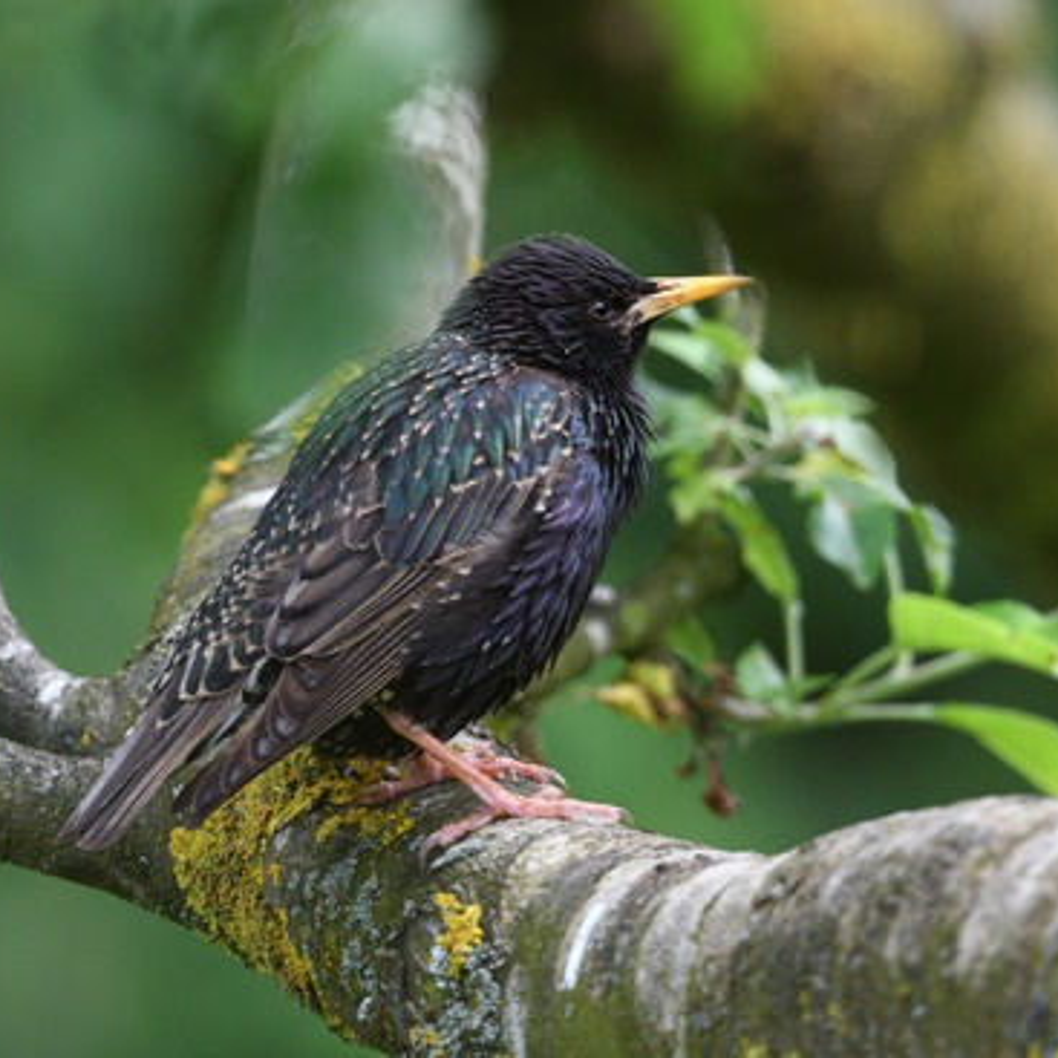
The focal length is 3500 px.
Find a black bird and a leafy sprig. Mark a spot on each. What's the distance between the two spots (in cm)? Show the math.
Black bird: at (419, 543), depth ≈ 74.6 cm
Leafy sprig: at (848, 537), depth ≈ 78.0 cm
Gap across the image ≈ 9.3 cm
Depth gap = 78.0 − 74.6 = 3.4 cm
Distance = √(gap across the image² + depth gap²) = √(9.3² + 3.4²) = 9.9 cm
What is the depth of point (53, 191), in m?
0.401
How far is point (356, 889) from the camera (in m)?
0.650
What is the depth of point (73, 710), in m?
0.754
